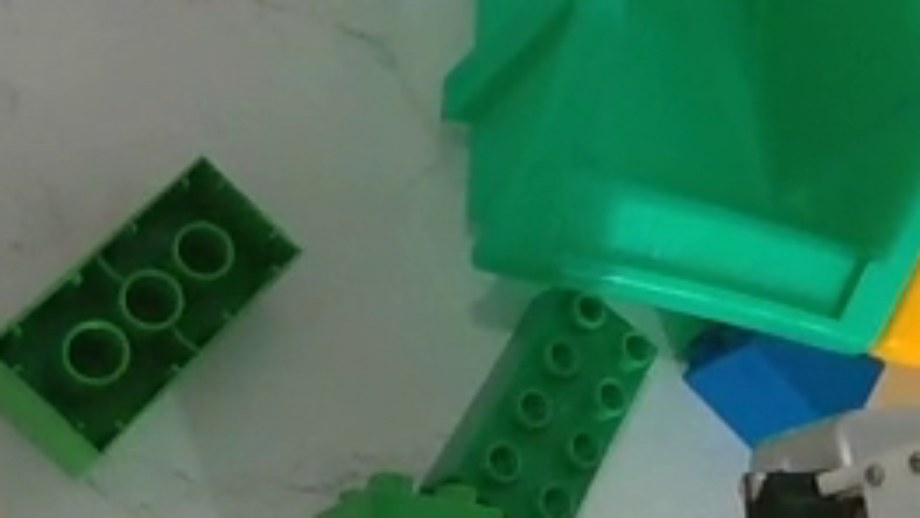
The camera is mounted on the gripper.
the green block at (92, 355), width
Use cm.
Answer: Close to 3.0 centimetres.
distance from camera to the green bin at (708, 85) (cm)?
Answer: I'd say 43.2 centimetres.
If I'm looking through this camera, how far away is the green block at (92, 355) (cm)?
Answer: It's 27.5 centimetres away.
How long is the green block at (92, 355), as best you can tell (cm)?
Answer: It's about 6.4 centimetres long.
